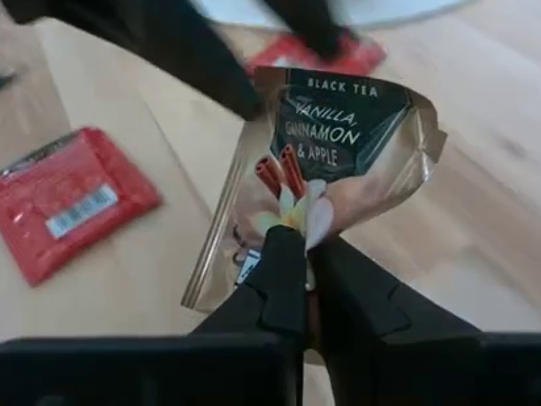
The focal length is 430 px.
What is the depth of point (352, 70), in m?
0.256
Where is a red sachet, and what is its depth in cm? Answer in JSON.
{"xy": [73, 190], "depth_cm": 20.0}
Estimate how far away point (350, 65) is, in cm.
25.8
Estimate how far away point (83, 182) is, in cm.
20.3
